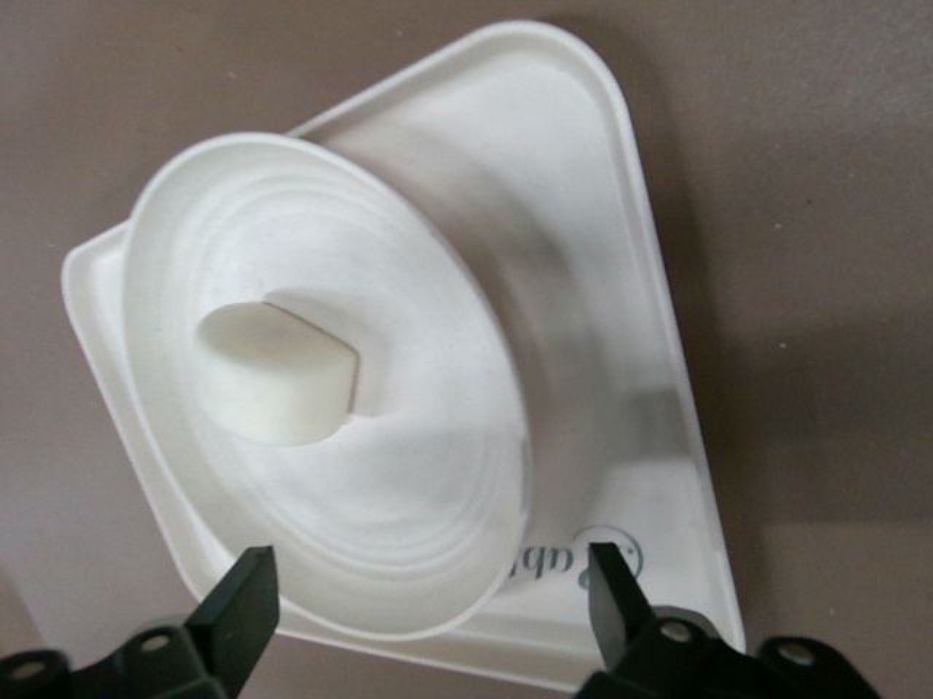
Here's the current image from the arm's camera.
Tell me whether the jaws would still fall short of the bun once pushed 9 cm along their axis. Reply YES or NO.
NO

is the bun more right than the gripper fingers
Reply YES or NO.
NO

